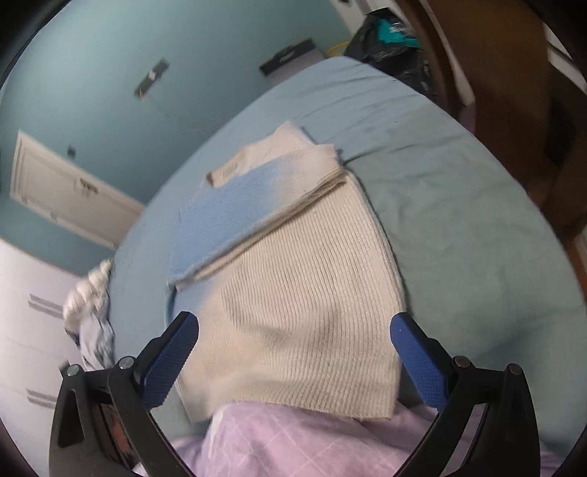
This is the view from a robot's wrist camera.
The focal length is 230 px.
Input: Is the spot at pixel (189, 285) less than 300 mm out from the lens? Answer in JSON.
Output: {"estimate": false}
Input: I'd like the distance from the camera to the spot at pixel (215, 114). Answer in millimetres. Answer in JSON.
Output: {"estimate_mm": 1462}
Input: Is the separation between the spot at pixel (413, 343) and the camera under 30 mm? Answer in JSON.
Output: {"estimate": false}
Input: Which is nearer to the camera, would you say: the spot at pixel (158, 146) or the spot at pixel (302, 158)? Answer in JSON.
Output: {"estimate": "spot at pixel (302, 158)"}
